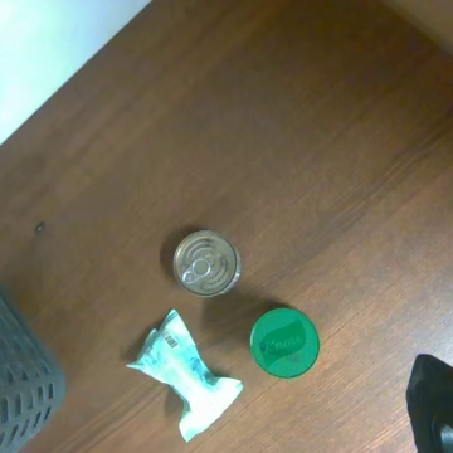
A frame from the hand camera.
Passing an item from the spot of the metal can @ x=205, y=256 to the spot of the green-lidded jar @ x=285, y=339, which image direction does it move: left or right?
Right
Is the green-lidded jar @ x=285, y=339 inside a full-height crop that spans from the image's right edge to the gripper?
Yes
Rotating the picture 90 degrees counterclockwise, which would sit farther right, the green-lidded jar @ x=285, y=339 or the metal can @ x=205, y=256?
The green-lidded jar
